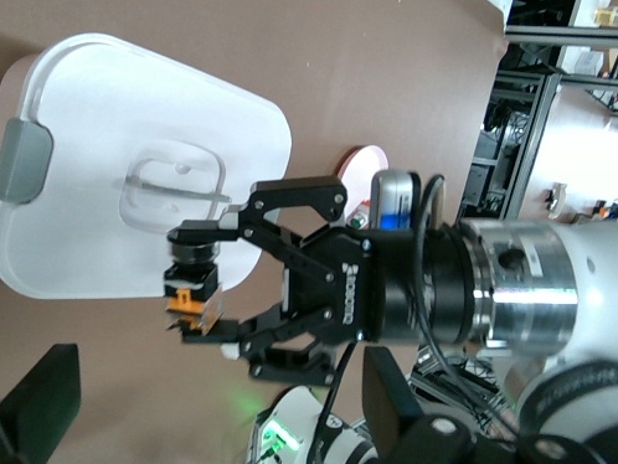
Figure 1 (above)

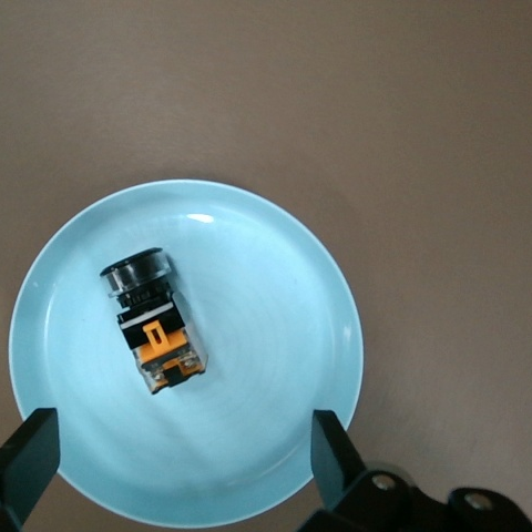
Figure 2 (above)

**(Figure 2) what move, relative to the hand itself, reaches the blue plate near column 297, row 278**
57 millimeters to the right, 52 millimeters up, 74 millimeters forward.

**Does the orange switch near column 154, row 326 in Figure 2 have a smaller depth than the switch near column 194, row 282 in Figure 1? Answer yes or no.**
Yes.

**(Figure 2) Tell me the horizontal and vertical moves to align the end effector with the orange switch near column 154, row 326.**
17 millimeters to the left, 31 millimeters up.

